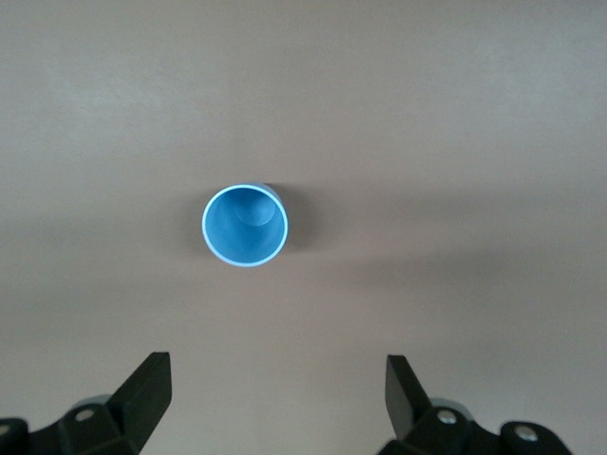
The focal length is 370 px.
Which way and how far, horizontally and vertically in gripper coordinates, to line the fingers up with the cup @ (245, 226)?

left by 2.3 inches, up by 1.2 inches

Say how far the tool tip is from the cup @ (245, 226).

roughly 11.4 inches

